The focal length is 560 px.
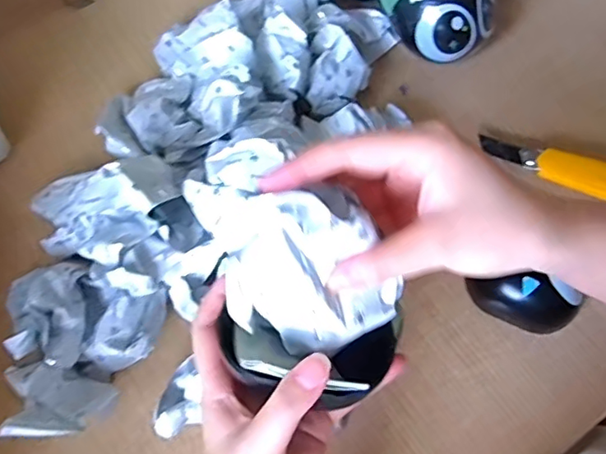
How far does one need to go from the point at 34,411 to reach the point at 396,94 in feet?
1.225

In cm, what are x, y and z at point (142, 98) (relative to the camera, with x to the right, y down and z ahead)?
(-13.1, -10.9, 51.5)

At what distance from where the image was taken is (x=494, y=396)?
405 mm

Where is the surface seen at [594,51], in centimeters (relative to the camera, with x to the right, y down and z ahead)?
(27.7, -16.7, 49.6)

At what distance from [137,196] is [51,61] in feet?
0.822

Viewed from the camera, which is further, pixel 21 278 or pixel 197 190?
pixel 21 278

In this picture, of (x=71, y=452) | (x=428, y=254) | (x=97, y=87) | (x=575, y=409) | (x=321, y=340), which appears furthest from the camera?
(x=97, y=87)

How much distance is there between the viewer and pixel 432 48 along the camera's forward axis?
0.477 meters

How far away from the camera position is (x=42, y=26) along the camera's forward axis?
1.952ft

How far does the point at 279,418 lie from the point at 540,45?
42.8cm

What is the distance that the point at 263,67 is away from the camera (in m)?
0.501

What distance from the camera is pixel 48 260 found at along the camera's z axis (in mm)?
506

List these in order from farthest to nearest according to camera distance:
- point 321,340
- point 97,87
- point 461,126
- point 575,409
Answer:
1. point 97,87
2. point 461,126
3. point 575,409
4. point 321,340

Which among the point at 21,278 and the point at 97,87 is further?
the point at 97,87

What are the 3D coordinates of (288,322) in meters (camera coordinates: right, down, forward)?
(-0.005, 0.048, 0.287)

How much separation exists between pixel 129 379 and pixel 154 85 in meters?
0.249

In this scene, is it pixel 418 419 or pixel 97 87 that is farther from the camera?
pixel 97 87

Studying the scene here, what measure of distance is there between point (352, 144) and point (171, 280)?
0.793ft

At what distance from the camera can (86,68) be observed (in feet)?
1.884

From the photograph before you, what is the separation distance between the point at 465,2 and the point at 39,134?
0.392m

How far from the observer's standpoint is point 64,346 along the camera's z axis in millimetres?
439

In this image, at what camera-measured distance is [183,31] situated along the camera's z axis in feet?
1.740

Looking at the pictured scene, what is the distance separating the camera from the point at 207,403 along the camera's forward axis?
12.11 inches
